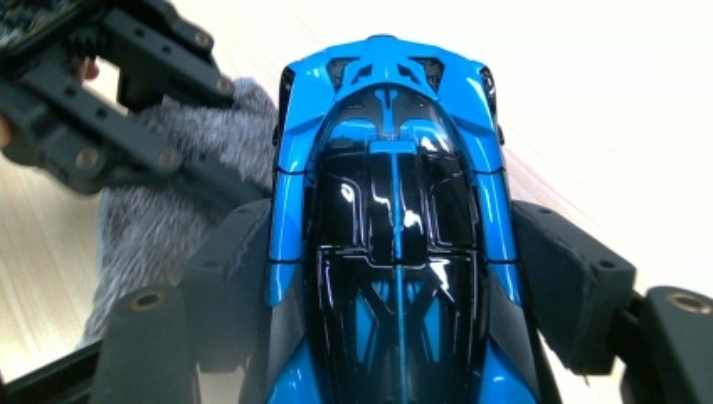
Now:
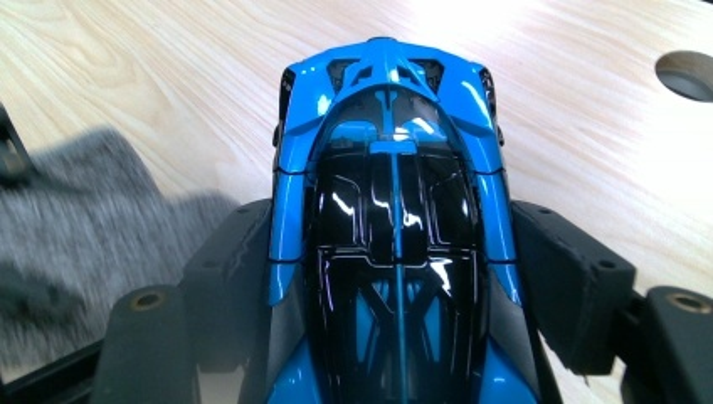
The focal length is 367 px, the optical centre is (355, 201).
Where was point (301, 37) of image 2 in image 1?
[381, 25]
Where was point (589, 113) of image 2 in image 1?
[685, 147]
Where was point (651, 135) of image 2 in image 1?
out of view
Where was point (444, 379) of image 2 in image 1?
on the gripper
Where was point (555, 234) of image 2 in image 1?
on the gripper
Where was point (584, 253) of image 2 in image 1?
on the gripper
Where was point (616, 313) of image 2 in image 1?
on the gripper
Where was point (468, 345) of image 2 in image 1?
on the gripper
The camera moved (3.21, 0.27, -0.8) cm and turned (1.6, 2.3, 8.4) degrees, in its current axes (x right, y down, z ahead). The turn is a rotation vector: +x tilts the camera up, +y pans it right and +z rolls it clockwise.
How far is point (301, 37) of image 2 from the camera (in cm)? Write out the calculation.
In image 1: (381, 25)
Lens distortion: small
Without the rotation = (381, 25) rotated by (-1.6, -2.3, -8.4) degrees = (341, 37)
Shift in x = 341 - 301 = 40 px
Pixels from centre = 341 - 355 = -14 px
Depth = (focal length · move right - pixels from centre · move ahead) / shift = (367 · 3.21 - (-14) · (-0.8)) / 40 = (1178.07 - 11.2) / 40 = 1166.87 / 40 = 29.2 cm
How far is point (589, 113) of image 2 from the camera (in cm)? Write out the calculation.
In image 1: (685, 147)
Lens distortion: small
Without the rotation = (685, 147) rotated by (-1.6, -2.3, -8.4) degrees = (648, 114)
Shift in x = 648 - 589 = 59 px
Pixels from centre = 648 - 355 = 293 px
Depth = (focal length · move right - pixels from centre · move ahead) / shift = (367 · 3.21 - 293 · (-0.8)) / 59 = (1178.07 - (-234.4)) / 59 = 1412.47 / 59 = 23.9 cm
